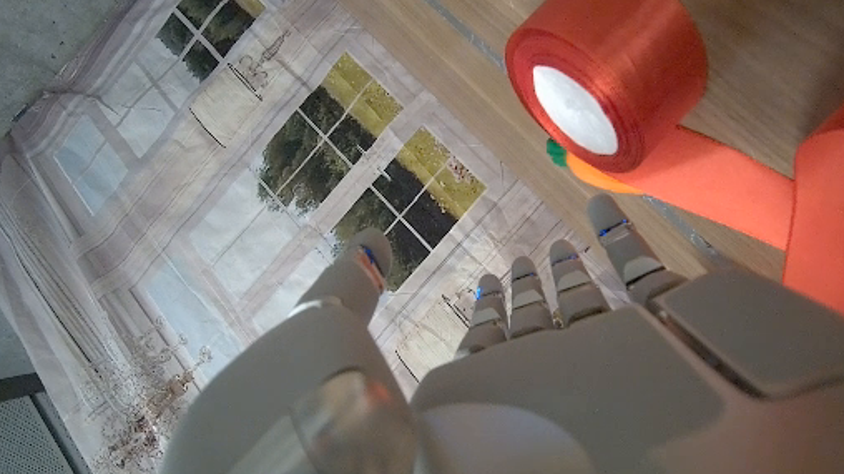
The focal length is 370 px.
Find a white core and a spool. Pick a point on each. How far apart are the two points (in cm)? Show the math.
White core: at (570, 103), depth ≈ 19.5 cm
Spool: at (607, 62), depth ≈ 15.5 cm
Offset across the image ≈ 0.3 cm
Depth offset = 19.5 − 15.5 = 4.0 cm
Total distance = √(offset across the image² + depth offset²) = √(0.3² + 4.0²) = 4.0 cm
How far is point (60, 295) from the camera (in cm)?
69.2
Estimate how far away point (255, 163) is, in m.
0.654
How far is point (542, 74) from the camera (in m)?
0.192
